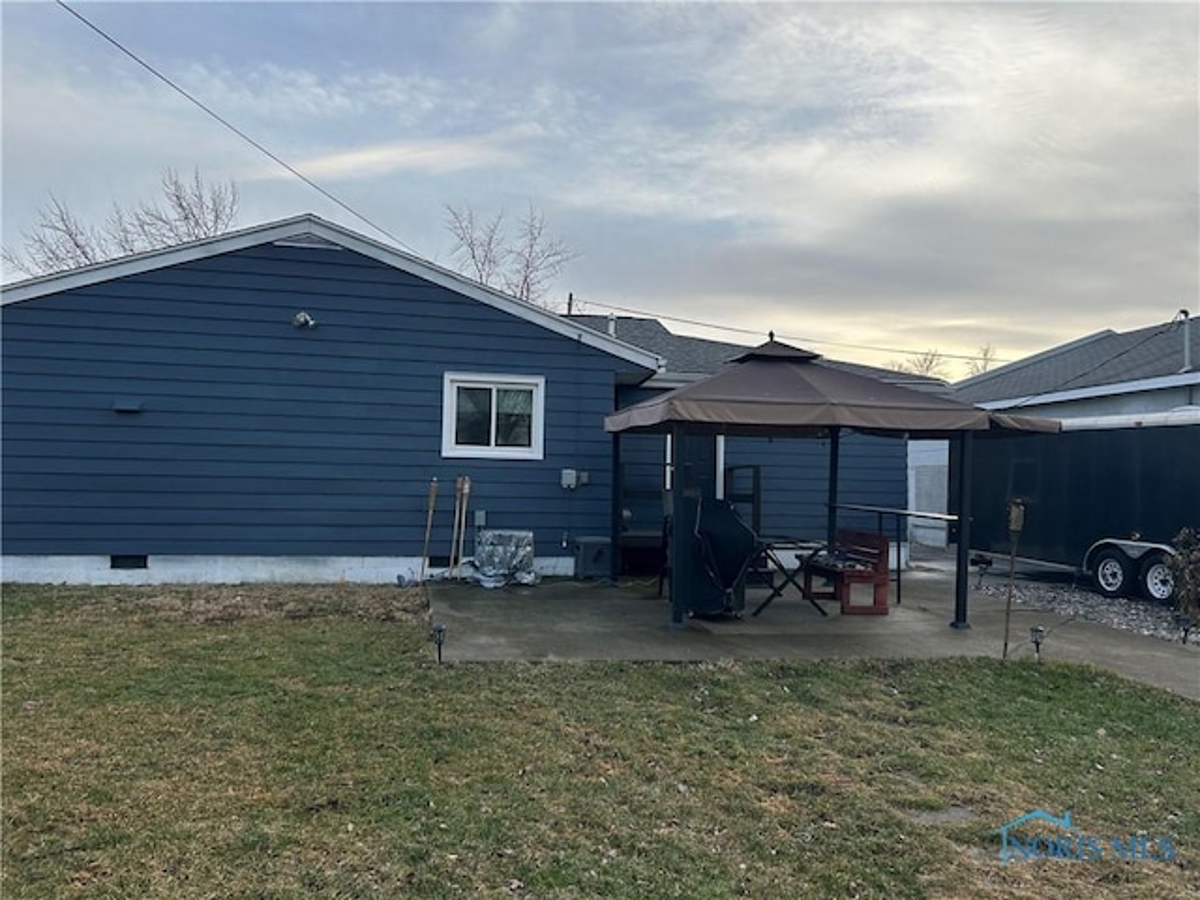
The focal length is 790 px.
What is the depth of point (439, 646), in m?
5.04
